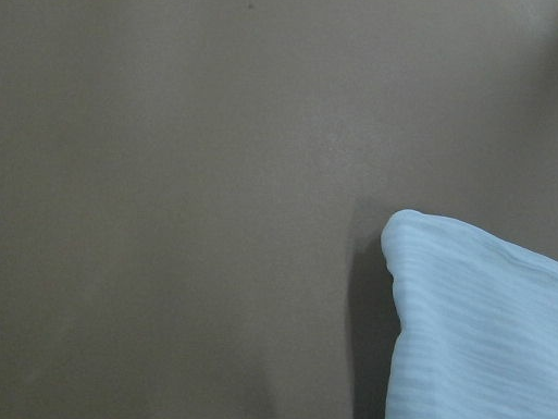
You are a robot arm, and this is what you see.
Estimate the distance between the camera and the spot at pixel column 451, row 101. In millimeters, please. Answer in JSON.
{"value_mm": 304}
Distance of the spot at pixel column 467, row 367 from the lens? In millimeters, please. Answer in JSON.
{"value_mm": 232}
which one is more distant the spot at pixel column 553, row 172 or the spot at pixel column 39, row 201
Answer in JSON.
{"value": "spot at pixel column 553, row 172"}
